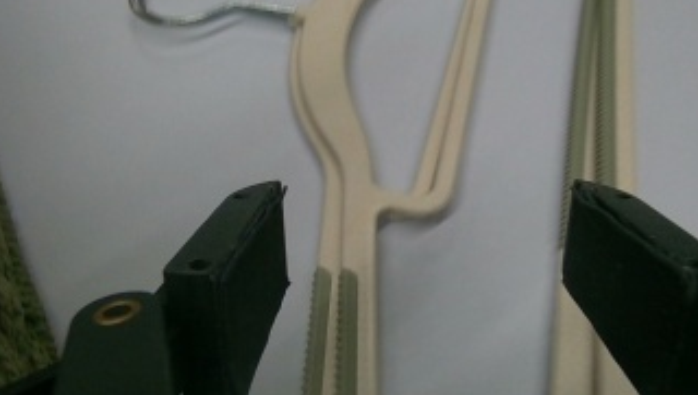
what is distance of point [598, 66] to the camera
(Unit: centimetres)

I'd say 17.9 cm.

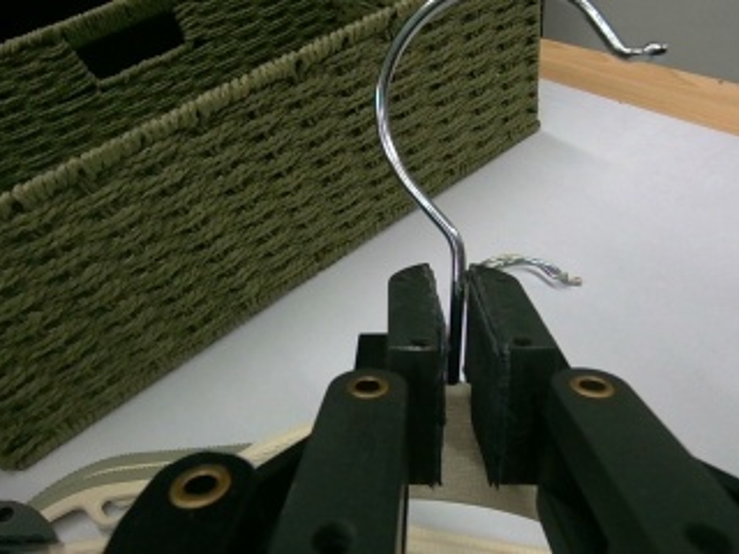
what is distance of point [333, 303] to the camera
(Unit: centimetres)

I'd say 28.4 cm.

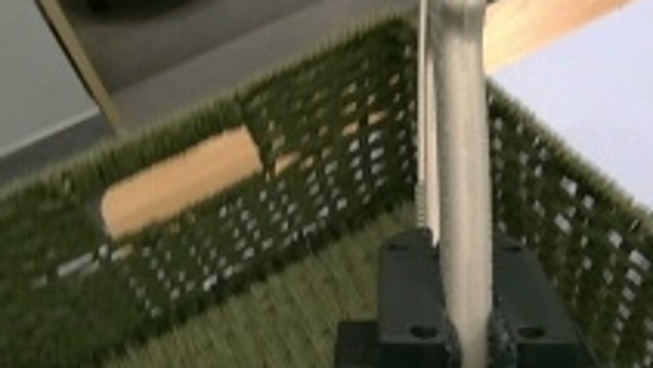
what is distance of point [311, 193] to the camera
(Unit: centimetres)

I'd say 36.8 cm.

